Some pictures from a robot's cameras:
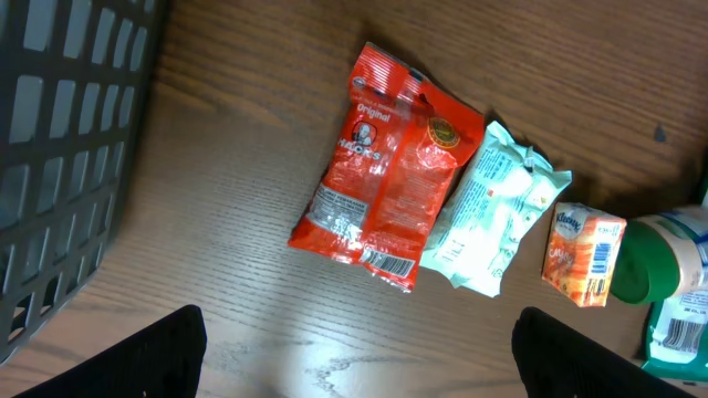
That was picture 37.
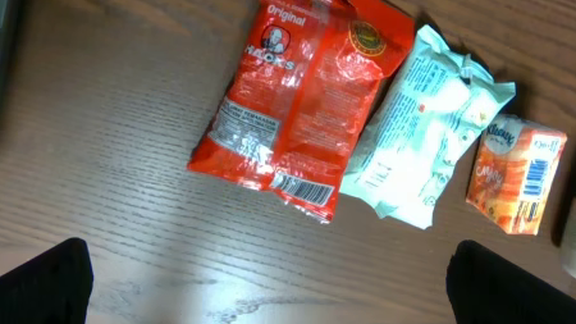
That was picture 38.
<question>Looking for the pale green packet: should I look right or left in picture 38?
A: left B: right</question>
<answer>B</answer>
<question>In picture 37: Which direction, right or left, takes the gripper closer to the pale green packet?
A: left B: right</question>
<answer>B</answer>
